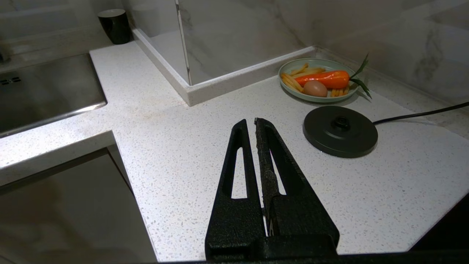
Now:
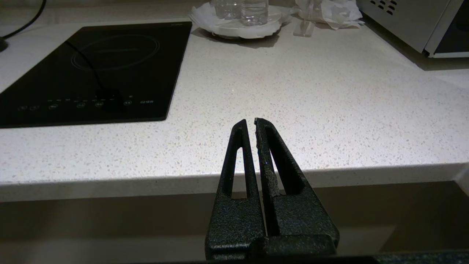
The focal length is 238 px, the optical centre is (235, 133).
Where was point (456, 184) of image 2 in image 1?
out of view
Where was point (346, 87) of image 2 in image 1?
out of view
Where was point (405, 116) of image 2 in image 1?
out of view
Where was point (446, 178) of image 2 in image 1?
out of view
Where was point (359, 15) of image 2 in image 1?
out of view
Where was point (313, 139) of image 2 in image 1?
out of view
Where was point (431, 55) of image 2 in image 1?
out of view
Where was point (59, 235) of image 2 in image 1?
out of view
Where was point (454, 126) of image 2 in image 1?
out of view
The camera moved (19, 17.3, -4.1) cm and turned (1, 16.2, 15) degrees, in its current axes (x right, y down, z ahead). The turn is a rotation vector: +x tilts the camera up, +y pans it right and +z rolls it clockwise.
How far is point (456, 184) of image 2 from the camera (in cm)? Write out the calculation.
Same point in image 1: out of view, so can't triangulate
Estimated depth ~ 31.4 cm
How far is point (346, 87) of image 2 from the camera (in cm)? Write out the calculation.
Same point in image 1: out of view, so can't triangulate
Estimated depth ~ 40.8 cm
